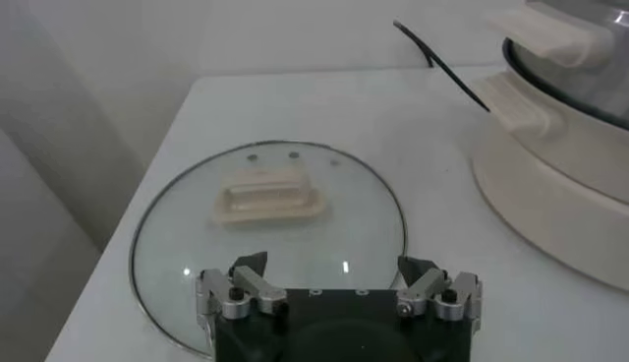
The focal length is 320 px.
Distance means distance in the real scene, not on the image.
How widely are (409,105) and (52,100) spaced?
671 millimetres

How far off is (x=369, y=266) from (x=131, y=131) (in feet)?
1.978

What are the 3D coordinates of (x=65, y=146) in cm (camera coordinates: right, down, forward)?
(-53.9, -7.8, 68.7)

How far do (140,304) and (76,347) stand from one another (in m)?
0.056

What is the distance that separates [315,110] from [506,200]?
0.303m

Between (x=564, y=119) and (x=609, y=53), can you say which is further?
(x=564, y=119)

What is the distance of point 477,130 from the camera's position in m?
0.472

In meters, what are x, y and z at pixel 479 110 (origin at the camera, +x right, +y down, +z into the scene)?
(0.260, -0.114, 0.513)

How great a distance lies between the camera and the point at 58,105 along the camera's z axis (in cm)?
62.7

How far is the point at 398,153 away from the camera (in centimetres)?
43.7

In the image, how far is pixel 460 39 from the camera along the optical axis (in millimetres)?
604

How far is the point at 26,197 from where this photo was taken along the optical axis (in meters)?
0.550

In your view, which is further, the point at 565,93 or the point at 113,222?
the point at 113,222

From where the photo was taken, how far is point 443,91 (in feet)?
1.837

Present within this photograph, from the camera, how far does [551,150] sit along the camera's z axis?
0.883 feet

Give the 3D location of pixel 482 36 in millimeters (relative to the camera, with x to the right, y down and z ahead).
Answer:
(312, -273, 604)

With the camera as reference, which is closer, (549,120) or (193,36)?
(549,120)

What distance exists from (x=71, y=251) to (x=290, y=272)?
0.585 metres

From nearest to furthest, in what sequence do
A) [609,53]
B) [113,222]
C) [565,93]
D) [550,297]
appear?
[609,53]
[565,93]
[550,297]
[113,222]

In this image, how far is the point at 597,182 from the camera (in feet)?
0.826

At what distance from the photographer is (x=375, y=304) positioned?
0.150m

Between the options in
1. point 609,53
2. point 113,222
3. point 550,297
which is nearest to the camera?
point 609,53

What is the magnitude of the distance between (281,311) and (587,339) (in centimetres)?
26.9
